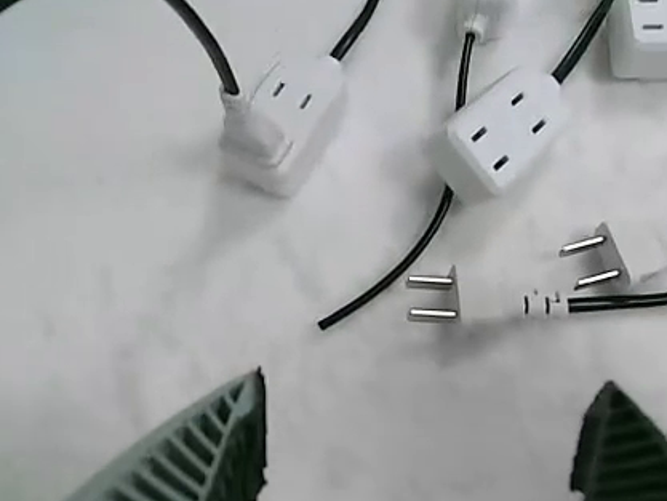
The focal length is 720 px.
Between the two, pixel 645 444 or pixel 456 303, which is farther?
pixel 456 303

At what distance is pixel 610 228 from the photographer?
0.786 feet

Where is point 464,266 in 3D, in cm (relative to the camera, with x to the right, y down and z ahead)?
(4.5, 0.6, 24.9)

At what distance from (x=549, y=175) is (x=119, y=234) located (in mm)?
159

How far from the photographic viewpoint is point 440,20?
29.0cm

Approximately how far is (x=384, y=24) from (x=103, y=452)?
19.3 centimetres

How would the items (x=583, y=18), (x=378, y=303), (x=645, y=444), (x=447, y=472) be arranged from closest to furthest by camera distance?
(x=645, y=444), (x=447, y=472), (x=378, y=303), (x=583, y=18)

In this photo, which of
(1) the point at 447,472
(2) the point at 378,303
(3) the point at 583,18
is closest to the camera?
(1) the point at 447,472

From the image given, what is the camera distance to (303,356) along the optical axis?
9.68 inches

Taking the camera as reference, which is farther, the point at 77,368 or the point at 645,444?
the point at 77,368

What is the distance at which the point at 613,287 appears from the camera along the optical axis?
0.791 feet

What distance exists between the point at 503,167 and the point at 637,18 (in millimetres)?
75

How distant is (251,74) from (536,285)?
13.8 centimetres

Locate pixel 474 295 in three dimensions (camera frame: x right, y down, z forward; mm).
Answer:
(47, 15, 245)

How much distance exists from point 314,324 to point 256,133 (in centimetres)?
6.8

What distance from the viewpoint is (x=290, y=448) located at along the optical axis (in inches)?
9.25

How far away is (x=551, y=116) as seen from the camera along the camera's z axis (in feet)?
0.809

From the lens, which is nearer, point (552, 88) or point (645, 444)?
point (645, 444)

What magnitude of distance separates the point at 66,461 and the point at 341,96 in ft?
0.530

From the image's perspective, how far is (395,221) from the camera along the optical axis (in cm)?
26.0

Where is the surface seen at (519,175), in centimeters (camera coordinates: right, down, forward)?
(6.1, -2.5, 23.9)

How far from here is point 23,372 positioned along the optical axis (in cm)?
25.4

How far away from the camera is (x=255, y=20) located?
300mm
